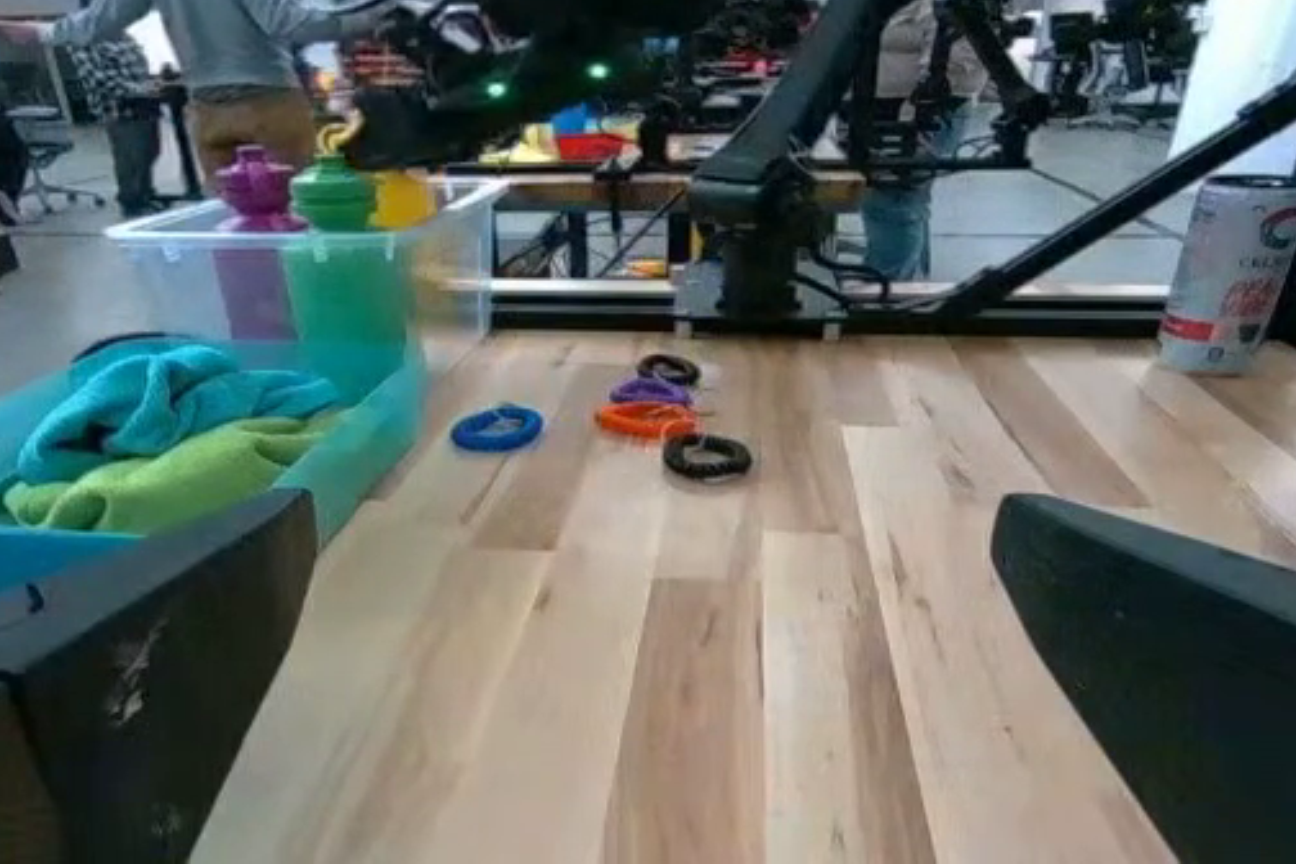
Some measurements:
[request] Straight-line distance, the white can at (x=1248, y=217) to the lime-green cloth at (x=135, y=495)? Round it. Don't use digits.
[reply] Seventy-six centimetres
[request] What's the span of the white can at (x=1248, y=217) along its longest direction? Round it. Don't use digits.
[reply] Fifteen centimetres
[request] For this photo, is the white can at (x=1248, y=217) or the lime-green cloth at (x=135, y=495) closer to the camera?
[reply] The lime-green cloth
